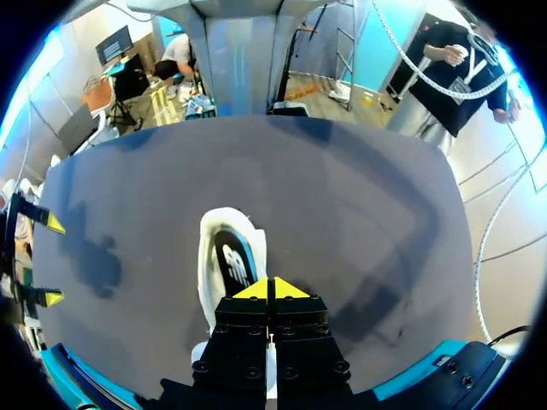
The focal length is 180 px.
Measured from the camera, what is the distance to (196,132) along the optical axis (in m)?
0.351

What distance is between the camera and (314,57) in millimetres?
1509

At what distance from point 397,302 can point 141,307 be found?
0.482 metres

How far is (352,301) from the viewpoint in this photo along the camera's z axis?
0.856ft

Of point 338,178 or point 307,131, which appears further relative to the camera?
point 307,131

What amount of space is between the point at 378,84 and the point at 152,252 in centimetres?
283.4

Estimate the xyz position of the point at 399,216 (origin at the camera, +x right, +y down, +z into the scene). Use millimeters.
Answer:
(278, 17, 324)

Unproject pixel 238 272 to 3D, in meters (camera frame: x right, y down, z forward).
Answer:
(-0.039, 0.075, 0.201)

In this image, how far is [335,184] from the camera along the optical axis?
1.095 ft

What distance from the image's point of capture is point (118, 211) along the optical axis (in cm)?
27.6

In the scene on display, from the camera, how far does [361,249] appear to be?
293mm

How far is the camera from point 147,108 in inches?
54.50

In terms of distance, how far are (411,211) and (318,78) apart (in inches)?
84.67

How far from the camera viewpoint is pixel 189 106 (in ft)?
3.019

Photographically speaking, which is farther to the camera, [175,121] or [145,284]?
[175,121]

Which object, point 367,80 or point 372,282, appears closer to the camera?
point 372,282

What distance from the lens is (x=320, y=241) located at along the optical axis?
0.294 meters

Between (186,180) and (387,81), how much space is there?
2.811 meters

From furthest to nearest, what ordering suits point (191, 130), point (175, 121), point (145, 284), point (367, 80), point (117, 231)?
point (367, 80) → point (175, 121) → point (191, 130) → point (117, 231) → point (145, 284)

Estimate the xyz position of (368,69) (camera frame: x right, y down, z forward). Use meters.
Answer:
(1.207, -1.744, 1.510)

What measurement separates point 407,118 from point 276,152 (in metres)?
0.907

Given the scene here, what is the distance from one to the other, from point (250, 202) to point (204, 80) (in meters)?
0.639

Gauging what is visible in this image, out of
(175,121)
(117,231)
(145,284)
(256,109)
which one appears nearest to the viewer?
(145,284)
